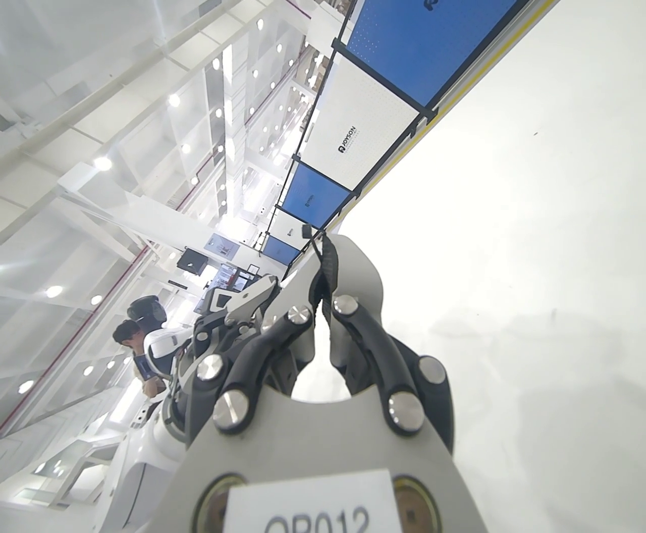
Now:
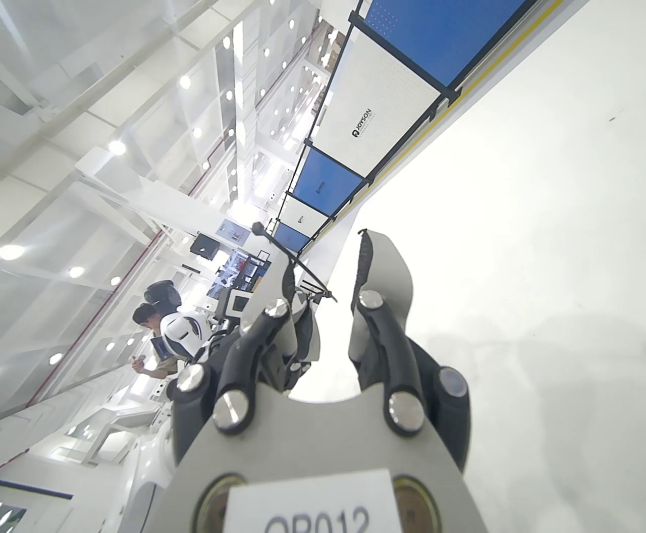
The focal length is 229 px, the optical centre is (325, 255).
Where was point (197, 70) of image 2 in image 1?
[187, 90]
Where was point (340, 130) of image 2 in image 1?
[326, 146]
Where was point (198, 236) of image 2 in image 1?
[186, 251]
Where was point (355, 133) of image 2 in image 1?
[341, 149]
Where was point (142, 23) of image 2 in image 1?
[131, 45]
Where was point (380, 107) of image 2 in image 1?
[364, 125]
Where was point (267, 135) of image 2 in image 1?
[256, 151]
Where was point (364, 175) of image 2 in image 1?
[351, 189]
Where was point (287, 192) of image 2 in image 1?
[277, 205]
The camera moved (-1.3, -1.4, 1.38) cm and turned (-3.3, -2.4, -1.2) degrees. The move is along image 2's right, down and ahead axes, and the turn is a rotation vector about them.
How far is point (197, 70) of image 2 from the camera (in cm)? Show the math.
Match in image 1: (187, 90)
Lens distortion: small
With the camera's turn undone = (187, 90) rotated by (3.3, 2.4, 1.2) degrees = (198, 71)
Parallax in x = 198 - 197 = 1 px, too small to triangulate
Depth ≈ 471.2 cm
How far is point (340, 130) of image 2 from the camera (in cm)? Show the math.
Match in image 1: (326, 146)
Lens distortion: small
With the camera's turn undone = (326, 146) rotated by (3.3, 2.4, 1.2) degrees = (338, 129)
Parallax in x = 338 - 340 = -2 px, too small to triangulate
Depth ≈ 268.7 cm
